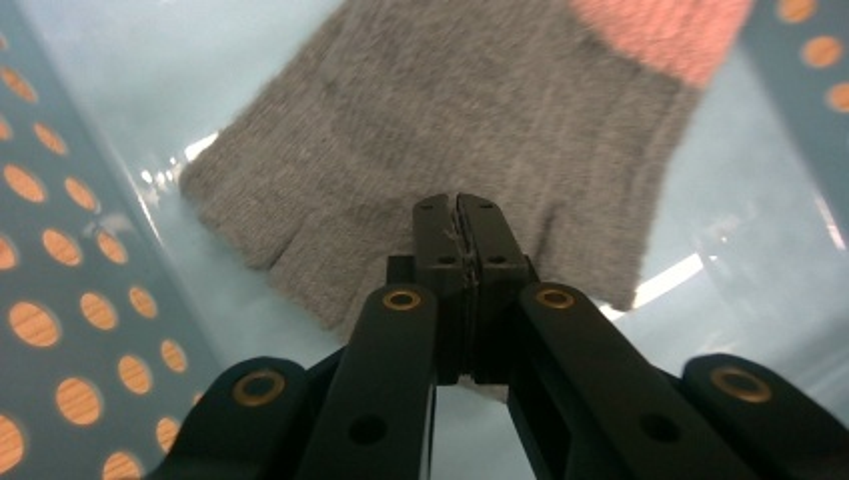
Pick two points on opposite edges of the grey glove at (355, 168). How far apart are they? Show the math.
True span ≈ 14.6 cm
Opposite edges: (187, 168), (663, 168)
Apparent span = 663 − 187 = 476 px
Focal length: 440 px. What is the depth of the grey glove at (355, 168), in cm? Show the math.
Depth = focal length × true span / apparent span = 440 × 14.6 / 476 = 13.5 cm
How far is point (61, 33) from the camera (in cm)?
12.4
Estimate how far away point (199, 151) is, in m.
0.127
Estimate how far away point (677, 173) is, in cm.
14.0
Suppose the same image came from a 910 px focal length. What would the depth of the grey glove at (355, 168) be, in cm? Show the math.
Depth = focal length × true span / apparent span = 910 × 14.6 / 476 = 27.9 cm
